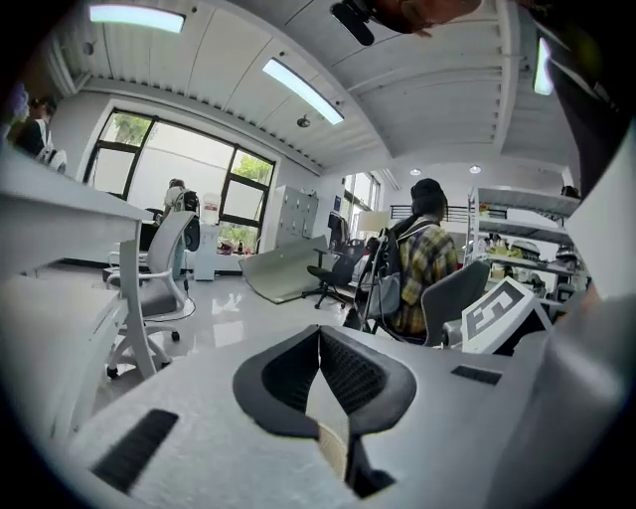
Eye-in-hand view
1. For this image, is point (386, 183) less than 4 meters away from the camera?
No.
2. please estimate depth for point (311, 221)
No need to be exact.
3.2 meters.
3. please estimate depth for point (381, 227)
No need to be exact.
4.3 meters.
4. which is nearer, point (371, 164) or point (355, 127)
Point (355, 127).
